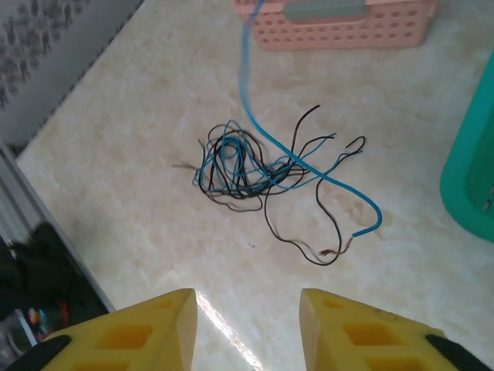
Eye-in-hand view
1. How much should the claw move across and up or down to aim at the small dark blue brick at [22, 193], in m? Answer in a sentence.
I don't see a small dark blue brick.
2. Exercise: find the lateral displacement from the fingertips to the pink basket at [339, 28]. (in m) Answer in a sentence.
The arm's lateral step to align the jaws with the pink basket at [339, 28] is 0.100 m right.
